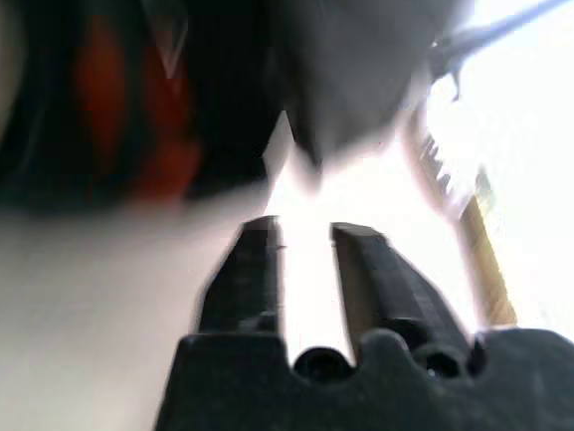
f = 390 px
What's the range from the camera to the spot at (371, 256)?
~8.6 cm
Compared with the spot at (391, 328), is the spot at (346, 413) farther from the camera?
nope
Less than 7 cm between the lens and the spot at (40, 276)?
nope
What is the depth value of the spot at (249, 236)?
~9.5 cm
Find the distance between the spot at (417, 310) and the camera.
~7.3 cm
